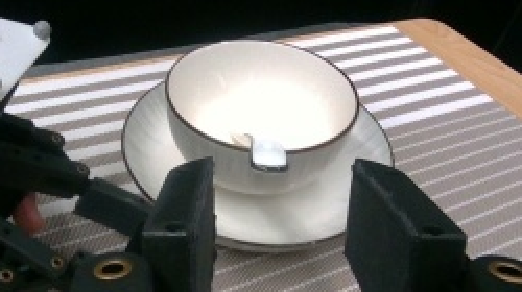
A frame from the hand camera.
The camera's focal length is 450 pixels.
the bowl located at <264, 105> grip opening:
0.11 metres
